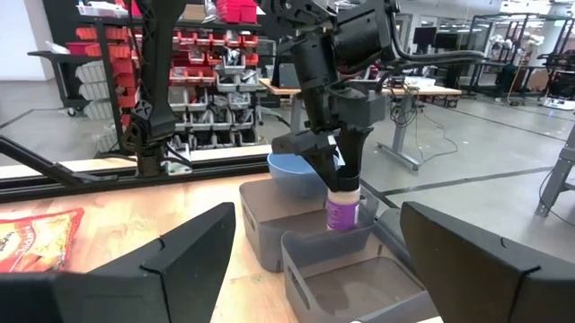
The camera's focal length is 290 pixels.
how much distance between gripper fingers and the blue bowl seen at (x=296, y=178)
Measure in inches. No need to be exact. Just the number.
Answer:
17
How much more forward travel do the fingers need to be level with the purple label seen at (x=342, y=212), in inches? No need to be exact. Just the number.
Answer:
11
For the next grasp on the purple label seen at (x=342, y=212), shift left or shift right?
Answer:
right
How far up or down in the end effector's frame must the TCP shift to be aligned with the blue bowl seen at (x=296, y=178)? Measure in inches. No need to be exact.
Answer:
down by 6
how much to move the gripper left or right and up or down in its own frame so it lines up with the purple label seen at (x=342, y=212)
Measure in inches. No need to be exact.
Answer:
right by 3, then down by 6
